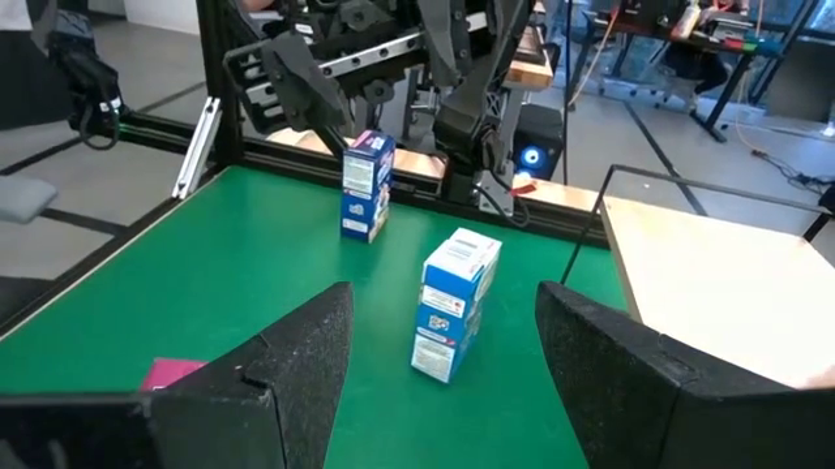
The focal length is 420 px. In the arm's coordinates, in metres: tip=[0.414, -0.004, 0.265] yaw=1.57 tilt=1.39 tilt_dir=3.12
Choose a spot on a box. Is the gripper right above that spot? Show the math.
Box: pixel (459, 267)
Going straight down, the gripper lands: below the picture
Error right in the picture ≈ 0.043 m
Error up in the picture ≈ 0.186 m
Picture right, in the arm's axes = (cos(yaw), sin(yaw)) = (cos(1.57), sin(1.57)) = (0.001, 1.000)
Picture up, in the arm's axes = (-sin(yaw), cos(yaw)) = (-1.000, 0.001)
Move = error right × picture right + error up × picture up = 0.043 × (0.001, 1.000) + 0.186 × (-1.000, 0.001) = (-0.186, 0.043) m
Target = tip + move = (0.414, -0.004) + (-0.186, 0.043) = (0.228, 0.039) m
Distance to move = √((-0.186)² + 0.043²) = 0.191 m
Lined up (within 0.02 m)? 0.191 ≥ 0.02, so no
